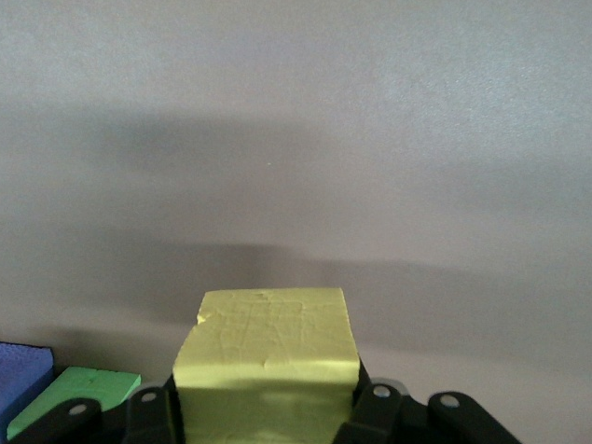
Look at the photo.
### Who is nearer to the camera, the spot at (426, 394) or the yellow block seen at (267, 357)?
yellow block seen at (267, 357)

### So is the spot at (61, 92) further from the camera than 11 cm, would you say? (Y/N)
Y

### distance camera the spot at (296, 180)
[centimeters]
23.1

### What distance separates the spot at (296, 180) from the yellow block seen at (267, 357)? [centimeters]
13.6

### Judging from the image, how far is the spot at (164, 291) from the spot at (0, 241)? [centimeters]
11.9

### i need the depth for the spot at (400, 86)
[centimeters]
21.1

### Let me know the depth of the spot at (0, 241). [centimeters]
25.1

### Less than 10 cm from the camera: is that where the spot at (199, 236) is? (Y/N)
N

